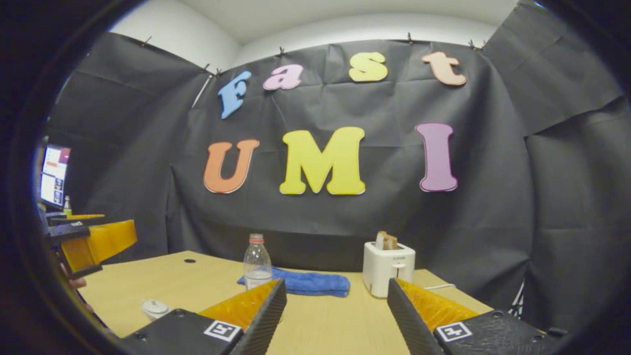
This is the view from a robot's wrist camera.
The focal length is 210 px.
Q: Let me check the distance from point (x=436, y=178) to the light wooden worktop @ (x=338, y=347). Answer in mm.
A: 708
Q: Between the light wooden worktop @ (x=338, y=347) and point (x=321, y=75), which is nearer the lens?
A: light wooden worktop @ (x=338, y=347)
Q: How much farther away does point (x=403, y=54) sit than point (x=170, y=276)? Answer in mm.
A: 350
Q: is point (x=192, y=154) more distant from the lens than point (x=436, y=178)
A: yes
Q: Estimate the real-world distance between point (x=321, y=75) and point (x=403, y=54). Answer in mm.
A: 468
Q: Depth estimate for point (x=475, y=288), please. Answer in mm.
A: 549
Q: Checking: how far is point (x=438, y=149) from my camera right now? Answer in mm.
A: 723
